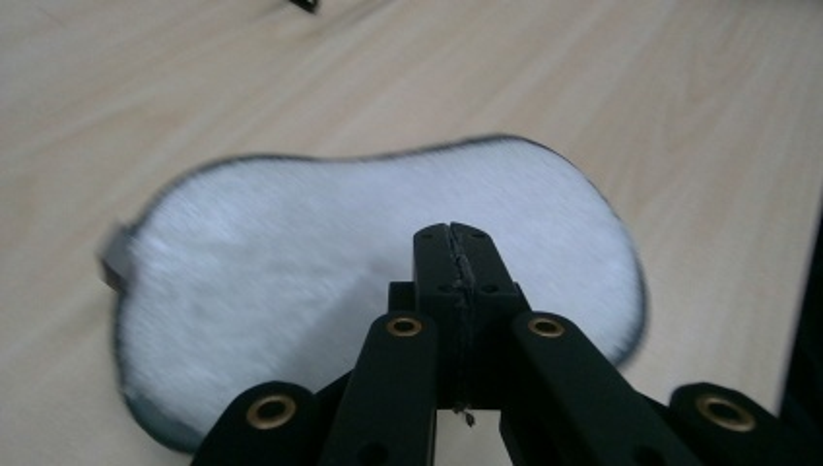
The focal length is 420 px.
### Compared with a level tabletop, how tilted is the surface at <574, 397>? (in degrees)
46 deg

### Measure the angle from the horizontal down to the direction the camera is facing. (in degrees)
60 deg

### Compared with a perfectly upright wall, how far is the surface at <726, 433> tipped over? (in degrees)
42 deg

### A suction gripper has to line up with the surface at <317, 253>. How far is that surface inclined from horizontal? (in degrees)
2 deg

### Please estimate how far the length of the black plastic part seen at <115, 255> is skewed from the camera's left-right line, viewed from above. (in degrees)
71 deg

